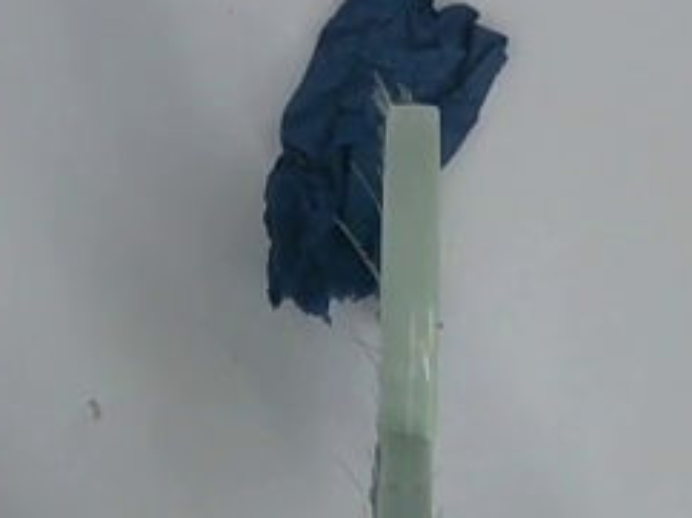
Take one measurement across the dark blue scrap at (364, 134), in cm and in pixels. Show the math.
True size ≈ 10.5 cm
Edges: (269, 297), (438, 8)
Size in the image = √((438 − 269)² + (297 − 8)²) = 335 px
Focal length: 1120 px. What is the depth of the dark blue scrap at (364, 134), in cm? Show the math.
Distance from the camera = focal length × true size / size in the image = 1120 × 10.5 / 335 = 35.1 cm
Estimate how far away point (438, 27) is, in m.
0.343
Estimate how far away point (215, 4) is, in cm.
37.5
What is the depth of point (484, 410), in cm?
36.9
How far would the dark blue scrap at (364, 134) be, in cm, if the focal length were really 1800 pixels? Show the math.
Distance from the camera = focal length × true size / size in the image = 1800 × 10.5 / 335 = 56.4 cm
